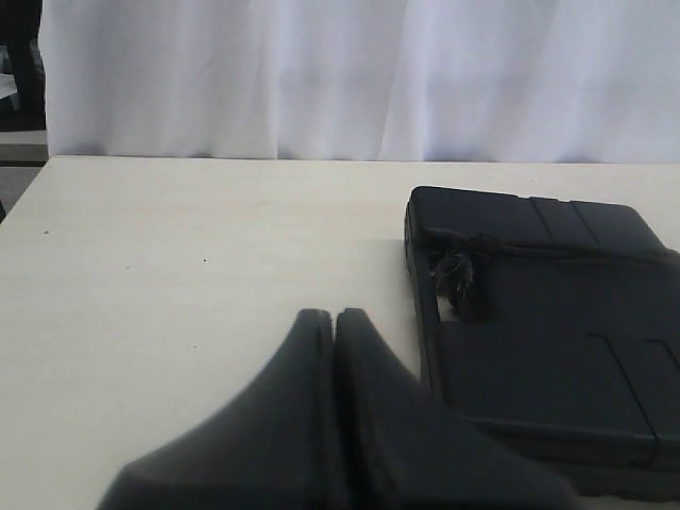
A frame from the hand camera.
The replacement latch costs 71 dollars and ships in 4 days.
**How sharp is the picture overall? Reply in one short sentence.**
The picture is somewhat soft, and the gripper at the bottom is blurry.

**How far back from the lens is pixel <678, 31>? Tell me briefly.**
26 in, roughly.

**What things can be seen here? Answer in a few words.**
Table, black case, pale curtain, gripper fingers

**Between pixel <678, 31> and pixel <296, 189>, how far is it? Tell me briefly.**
Best guess: 21 in.

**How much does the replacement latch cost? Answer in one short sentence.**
The replacement latch costs 71 dollars.

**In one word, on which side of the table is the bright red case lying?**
Right, but it's black, not red.

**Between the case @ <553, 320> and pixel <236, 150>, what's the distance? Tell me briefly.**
Estimated: 18 in.

